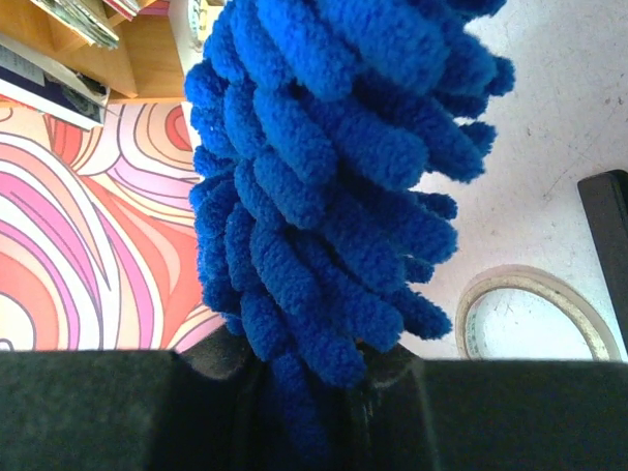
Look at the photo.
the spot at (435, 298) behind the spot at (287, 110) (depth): 8.8 in
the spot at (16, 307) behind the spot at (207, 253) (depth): 19.2 in
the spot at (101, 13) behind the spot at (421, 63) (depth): 14.8 in
